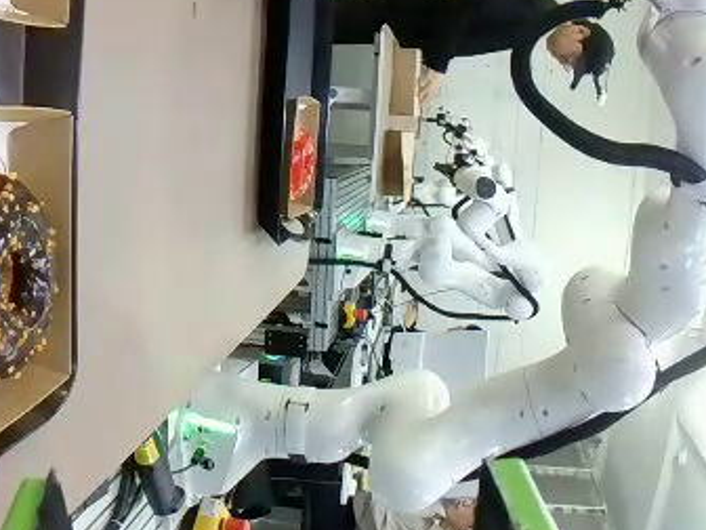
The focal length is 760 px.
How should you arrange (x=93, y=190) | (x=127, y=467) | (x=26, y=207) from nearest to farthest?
(x=26, y=207) < (x=93, y=190) < (x=127, y=467)

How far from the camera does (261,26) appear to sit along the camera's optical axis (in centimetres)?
81.9

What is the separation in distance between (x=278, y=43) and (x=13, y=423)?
60.7cm

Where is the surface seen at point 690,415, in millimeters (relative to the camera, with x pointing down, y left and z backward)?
(849, -1892, -3934)

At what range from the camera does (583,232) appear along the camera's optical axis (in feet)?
15.965

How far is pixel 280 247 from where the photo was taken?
3.276ft

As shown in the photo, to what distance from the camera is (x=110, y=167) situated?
0.489 meters

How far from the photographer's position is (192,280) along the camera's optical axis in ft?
2.229

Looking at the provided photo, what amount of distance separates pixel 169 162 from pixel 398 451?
0.597m

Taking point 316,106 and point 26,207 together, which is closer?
point 26,207

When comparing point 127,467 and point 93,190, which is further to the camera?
point 127,467

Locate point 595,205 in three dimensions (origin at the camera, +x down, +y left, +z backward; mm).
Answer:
(-380, -1591, -4805)

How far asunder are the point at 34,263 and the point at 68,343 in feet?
0.195

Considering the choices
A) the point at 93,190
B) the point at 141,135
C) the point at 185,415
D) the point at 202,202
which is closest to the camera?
the point at 93,190

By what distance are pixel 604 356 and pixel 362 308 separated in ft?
7.121

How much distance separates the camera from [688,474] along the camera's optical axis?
3862 mm

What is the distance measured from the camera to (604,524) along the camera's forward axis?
490.1cm

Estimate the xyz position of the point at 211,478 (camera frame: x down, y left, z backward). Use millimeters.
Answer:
(324, 211, -1109)

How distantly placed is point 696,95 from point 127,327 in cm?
55.1

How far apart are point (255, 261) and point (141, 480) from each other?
324mm

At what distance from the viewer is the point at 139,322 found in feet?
1.859

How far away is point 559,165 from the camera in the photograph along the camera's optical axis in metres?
4.763

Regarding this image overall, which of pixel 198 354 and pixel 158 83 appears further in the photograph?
pixel 198 354
